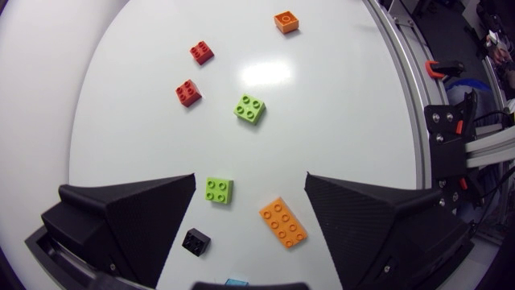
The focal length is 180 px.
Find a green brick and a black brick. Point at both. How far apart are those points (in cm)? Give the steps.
Green brick: at (219, 189), depth ~ 22.7 cm
Black brick: at (195, 240), depth ~ 21.9 cm
Gap in the image plane ~ 8.7 cm
Depth gap = 22.7 - 21.9 = 0.8 cm
Distance = sqrt(gap in the image plane**2 + depth gap**2) = sqrt(8.7**2 + 0.8**2) = 8.7 cm
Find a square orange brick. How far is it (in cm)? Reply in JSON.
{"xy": [286, 21], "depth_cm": 26.2}
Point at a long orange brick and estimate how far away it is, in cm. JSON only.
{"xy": [282, 221], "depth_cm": 20.0}
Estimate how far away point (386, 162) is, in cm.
20.0
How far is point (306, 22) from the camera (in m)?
0.275
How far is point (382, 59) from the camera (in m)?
0.229
